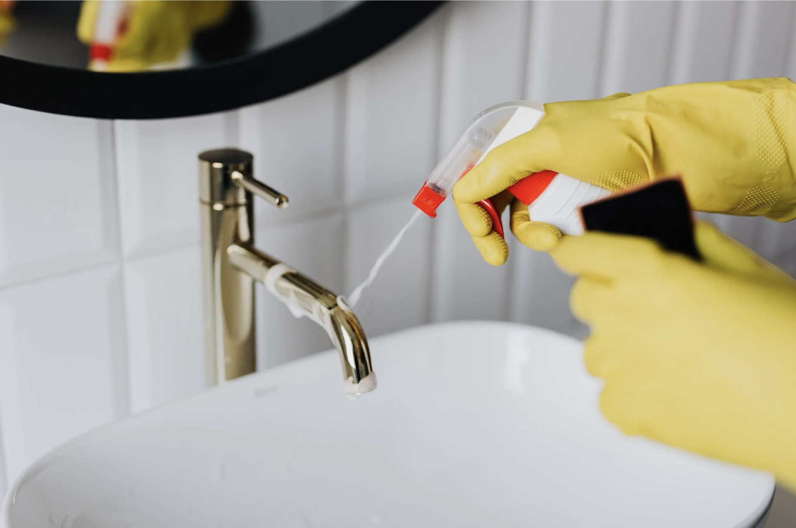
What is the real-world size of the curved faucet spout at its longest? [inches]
approximately 6.0 inches
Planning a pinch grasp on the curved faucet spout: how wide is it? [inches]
approximately 1.1 inches
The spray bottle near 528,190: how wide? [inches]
approximately 4.2 inches
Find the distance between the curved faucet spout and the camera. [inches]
approximately 40.8 inches
